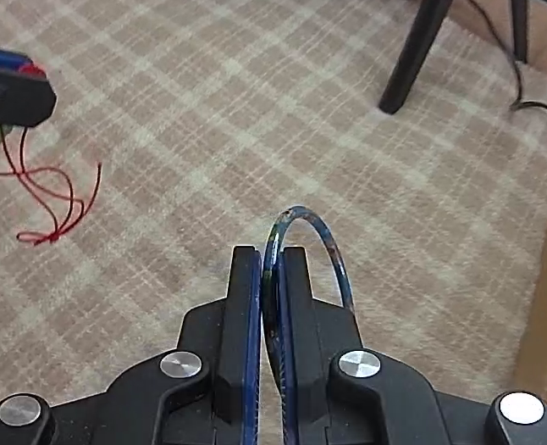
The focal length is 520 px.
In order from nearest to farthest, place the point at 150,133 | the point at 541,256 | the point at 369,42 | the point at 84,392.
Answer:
the point at 84,392 < the point at 541,256 < the point at 150,133 < the point at 369,42

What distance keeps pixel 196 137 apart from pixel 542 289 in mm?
214

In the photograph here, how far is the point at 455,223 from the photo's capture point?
0.284m

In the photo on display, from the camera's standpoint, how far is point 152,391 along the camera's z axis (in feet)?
0.255

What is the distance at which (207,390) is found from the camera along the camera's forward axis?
0.083 m

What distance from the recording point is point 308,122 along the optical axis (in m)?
0.317

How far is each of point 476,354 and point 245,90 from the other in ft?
0.695

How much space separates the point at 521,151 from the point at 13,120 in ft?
0.963

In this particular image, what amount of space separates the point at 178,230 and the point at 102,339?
7.1cm

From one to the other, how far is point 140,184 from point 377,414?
23.7 centimetres

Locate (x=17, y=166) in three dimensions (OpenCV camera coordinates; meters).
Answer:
(-0.155, -0.029, 0.289)

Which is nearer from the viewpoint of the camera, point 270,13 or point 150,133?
point 150,133

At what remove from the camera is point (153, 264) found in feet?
0.872

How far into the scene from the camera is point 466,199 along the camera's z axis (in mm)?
292

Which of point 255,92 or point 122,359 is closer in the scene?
point 122,359

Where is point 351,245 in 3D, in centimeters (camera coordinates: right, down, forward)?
(4.1, 1.3, 27.6)

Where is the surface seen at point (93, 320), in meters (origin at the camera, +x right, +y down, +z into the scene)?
(-0.089, 0.051, 0.247)

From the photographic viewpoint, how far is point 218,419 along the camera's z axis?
7.9cm

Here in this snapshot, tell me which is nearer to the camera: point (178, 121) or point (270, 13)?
point (178, 121)

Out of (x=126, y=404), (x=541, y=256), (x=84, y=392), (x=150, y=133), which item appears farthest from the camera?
(x=150, y=133)

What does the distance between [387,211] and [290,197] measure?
5.4cm

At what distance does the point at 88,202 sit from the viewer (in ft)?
0.922

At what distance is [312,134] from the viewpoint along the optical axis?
12.34 inches
